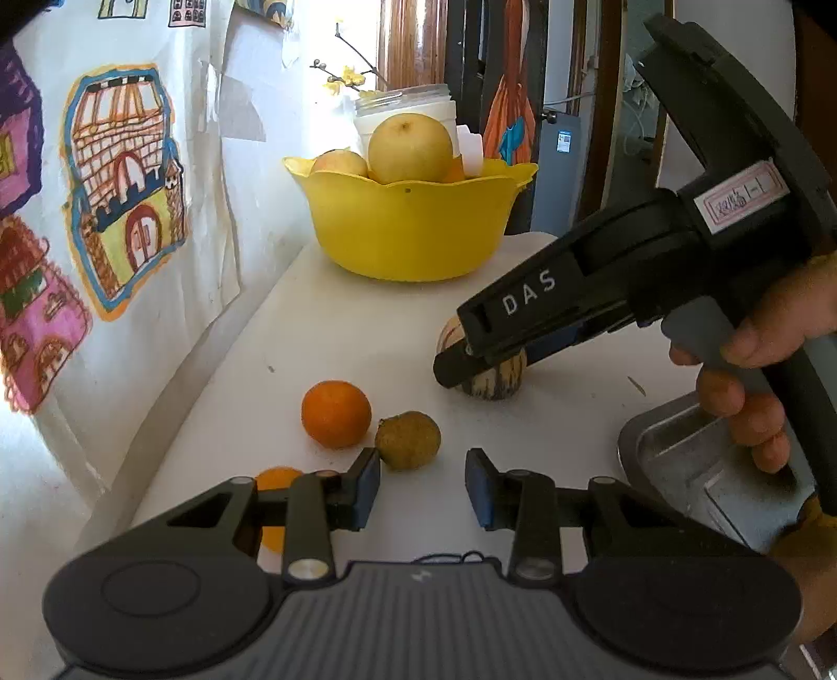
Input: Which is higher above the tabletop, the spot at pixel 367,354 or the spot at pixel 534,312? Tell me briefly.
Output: The one that's higher is the spot at pixel 534,312.
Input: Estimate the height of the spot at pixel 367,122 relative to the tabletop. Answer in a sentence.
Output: Measured up from the tabletop, the spot at pixel 367,122 is at 13 cm.
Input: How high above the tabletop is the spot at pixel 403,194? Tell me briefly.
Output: The spot at pixel 403,194 is 9 cm above the tabletop.
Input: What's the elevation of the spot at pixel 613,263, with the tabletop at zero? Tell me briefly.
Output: The spot at pixel 613,263 is 11 cm above the tabletop.
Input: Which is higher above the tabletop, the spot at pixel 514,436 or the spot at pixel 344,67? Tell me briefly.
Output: The one that's higher is the spot at pixel 344,67.
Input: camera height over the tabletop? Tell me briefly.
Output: The lens's height over the tabletop is 14 cm.
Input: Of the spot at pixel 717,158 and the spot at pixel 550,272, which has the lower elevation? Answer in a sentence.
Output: Of the spot at pixel 717,158 and the spot at pixel 550,272, the spot at pixel 550,272 is lower.
